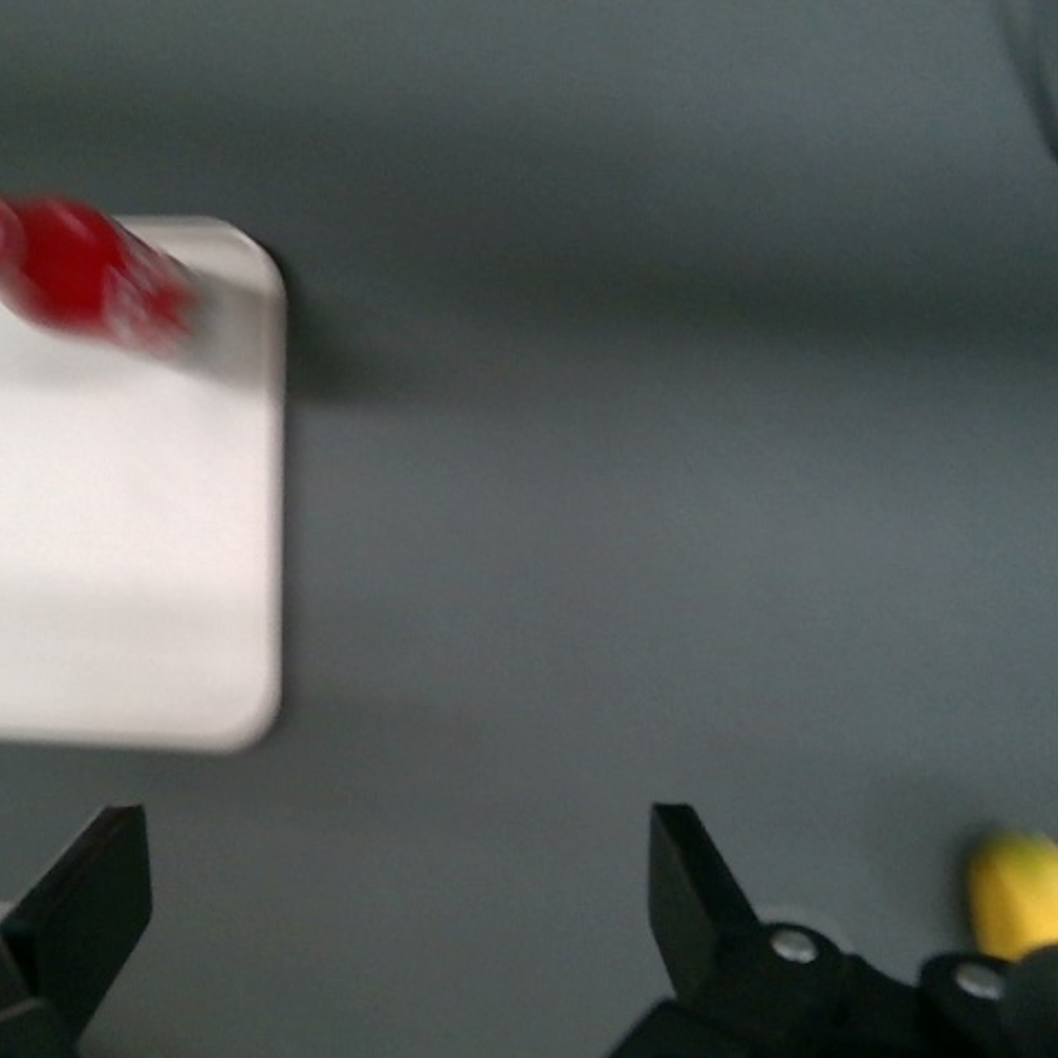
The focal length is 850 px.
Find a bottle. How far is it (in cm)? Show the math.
Position in the image: (62, 263)
Endpoints: (23, 316), (54, 196)
Span in the image = √((54 − 23)² + (316 − 196)²) = 124 px
True span ≈ 4.3 cm
Distance from the camera = focal length × true span / span in the image = 850 × 4.3 / 124 = 29.5 cm
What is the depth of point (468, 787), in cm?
44.6
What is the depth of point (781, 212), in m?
0.415
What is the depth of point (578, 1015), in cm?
45.6
